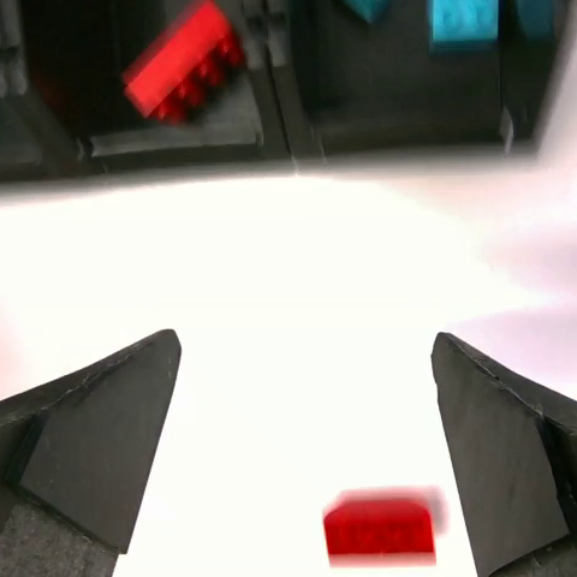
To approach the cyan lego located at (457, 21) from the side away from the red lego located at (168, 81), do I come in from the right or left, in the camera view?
right

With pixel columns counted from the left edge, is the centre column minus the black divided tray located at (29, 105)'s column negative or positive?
positive

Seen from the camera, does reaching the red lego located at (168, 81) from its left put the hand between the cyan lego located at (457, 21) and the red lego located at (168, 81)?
no

